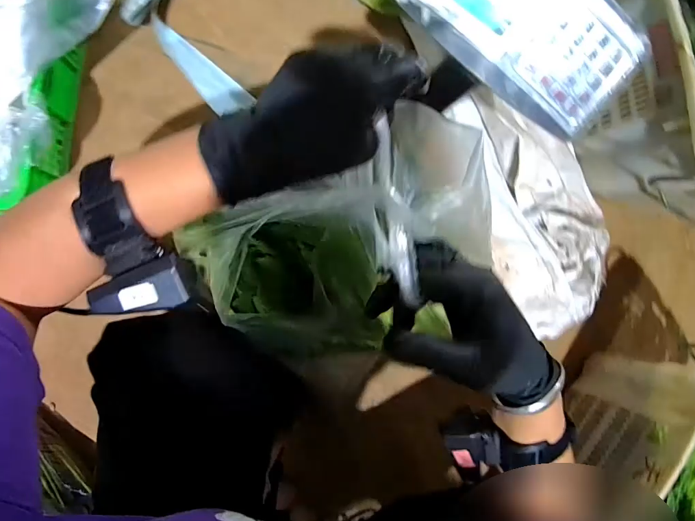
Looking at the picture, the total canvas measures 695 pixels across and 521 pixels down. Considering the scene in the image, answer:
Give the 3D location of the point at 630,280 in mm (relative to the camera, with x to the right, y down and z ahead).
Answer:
(651, 54, 804)

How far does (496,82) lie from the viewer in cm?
38.1

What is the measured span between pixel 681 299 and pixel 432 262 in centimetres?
110.6

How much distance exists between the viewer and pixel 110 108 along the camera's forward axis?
56.5cm

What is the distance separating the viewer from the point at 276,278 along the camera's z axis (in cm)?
40.0

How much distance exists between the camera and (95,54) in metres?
0.568

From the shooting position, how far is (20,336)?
19.0 centimetres

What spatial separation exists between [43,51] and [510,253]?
0.772m

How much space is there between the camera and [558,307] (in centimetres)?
71.5

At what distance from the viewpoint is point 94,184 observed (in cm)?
20.2

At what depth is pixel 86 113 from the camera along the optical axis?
0.556 meters

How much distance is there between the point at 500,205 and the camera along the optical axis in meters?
0.683

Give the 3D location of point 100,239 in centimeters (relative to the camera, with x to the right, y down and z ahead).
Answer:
(-13.5, -1.0, 20.2)

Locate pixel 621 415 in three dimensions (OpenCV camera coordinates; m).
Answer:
(0.484, 0.273, 0.583)
